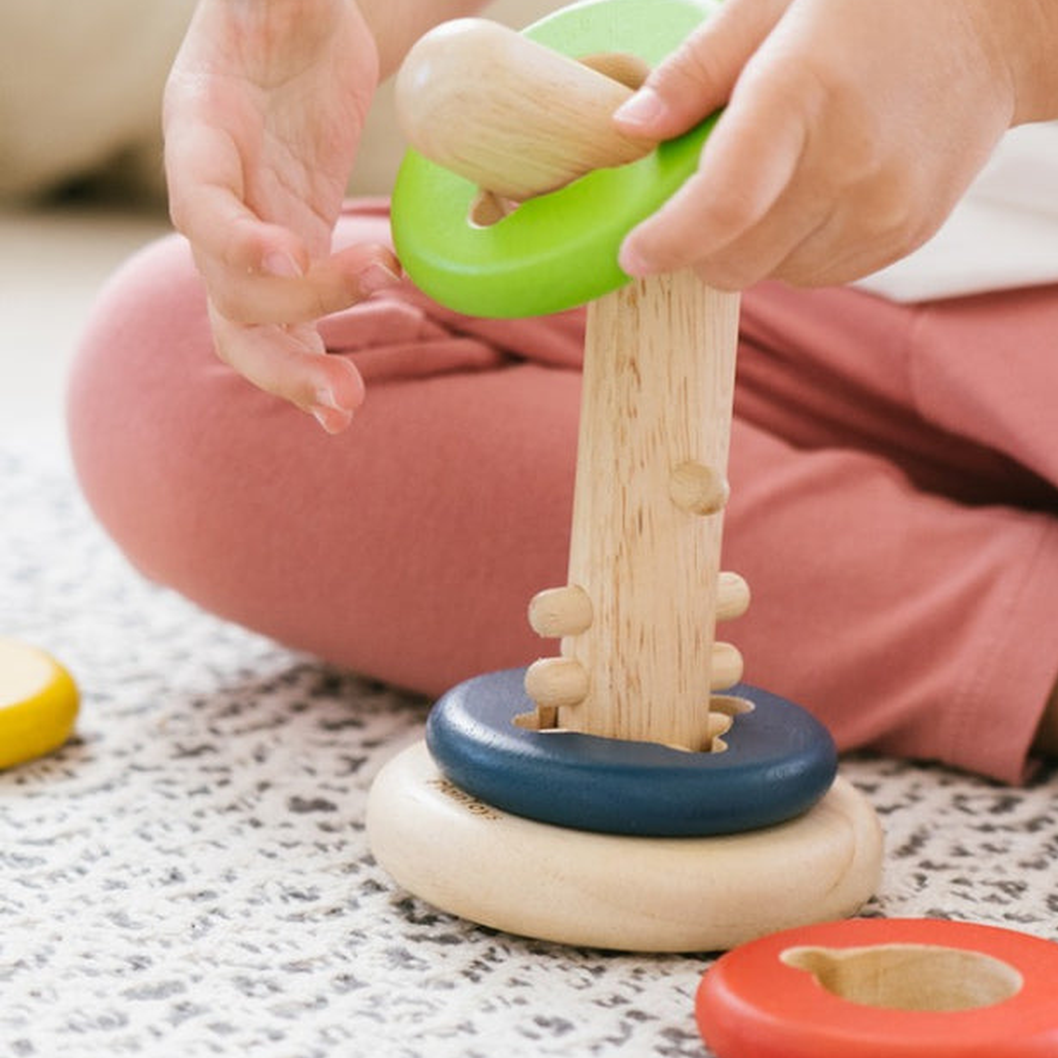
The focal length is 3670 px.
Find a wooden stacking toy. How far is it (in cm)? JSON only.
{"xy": [647, 587], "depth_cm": 76.6}
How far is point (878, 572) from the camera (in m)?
0.889
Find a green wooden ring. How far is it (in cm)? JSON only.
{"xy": [566, 215], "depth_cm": 72.3}
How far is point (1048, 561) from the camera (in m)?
0.891
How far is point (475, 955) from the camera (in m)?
0.744
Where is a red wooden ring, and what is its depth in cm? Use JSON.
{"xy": [916, 1017], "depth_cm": 69.0}
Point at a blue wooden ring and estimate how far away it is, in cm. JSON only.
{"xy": [632, 768], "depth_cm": 74.5}
